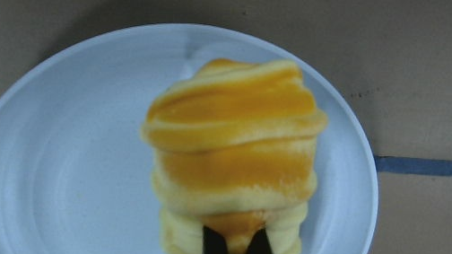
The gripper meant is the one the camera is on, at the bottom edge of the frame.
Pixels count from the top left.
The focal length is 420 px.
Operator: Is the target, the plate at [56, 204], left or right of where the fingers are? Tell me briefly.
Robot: Left, I think.
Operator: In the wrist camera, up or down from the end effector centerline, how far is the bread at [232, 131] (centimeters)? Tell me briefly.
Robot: 5.0 cm up.
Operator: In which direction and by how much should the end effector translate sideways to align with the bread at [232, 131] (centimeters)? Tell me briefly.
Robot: Roughly 0.2 cm to the left.
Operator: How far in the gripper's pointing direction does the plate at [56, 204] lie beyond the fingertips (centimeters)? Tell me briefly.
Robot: Roughly 5.3 cm ahead of the tips.
